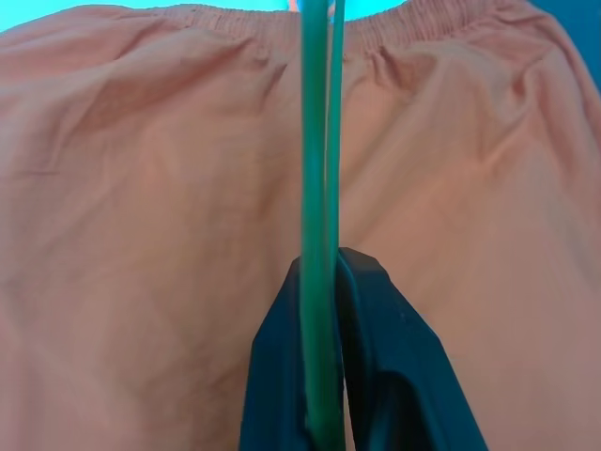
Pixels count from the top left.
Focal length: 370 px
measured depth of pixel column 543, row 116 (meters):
0.169
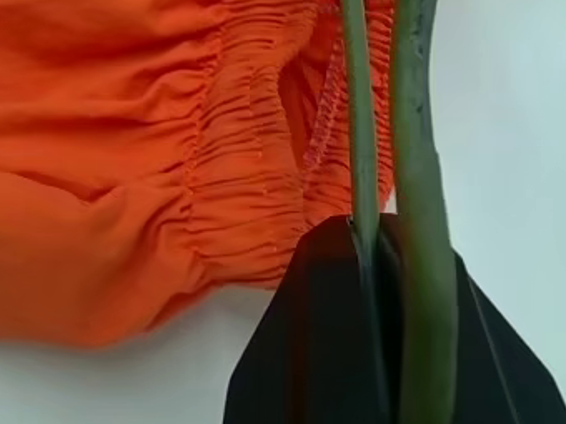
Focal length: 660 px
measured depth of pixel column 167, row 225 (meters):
0.123
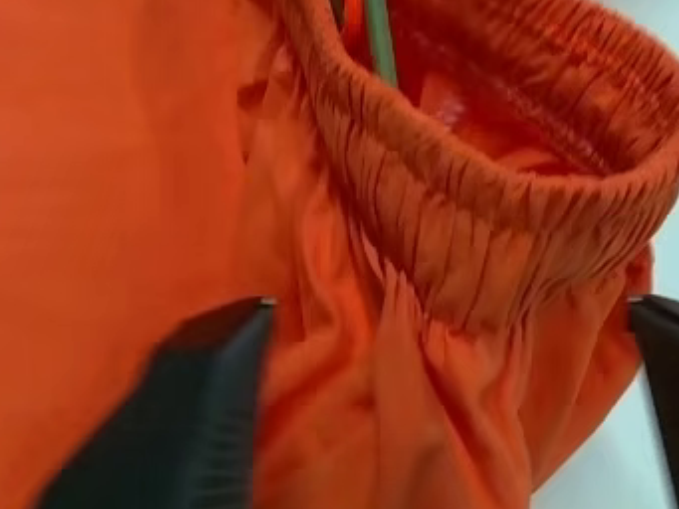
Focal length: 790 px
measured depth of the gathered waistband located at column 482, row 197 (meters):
0.099
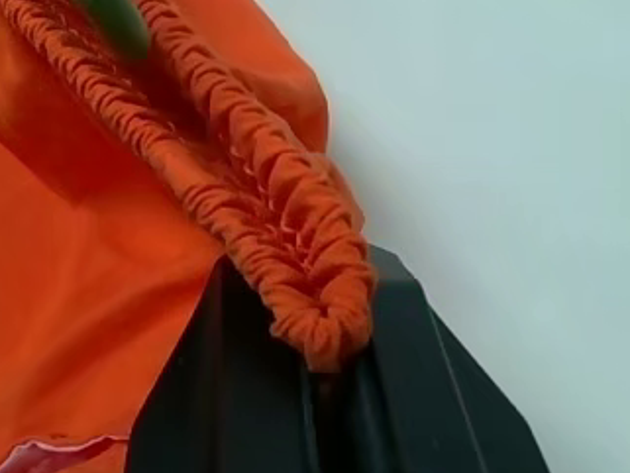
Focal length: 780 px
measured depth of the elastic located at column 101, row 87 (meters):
0.082
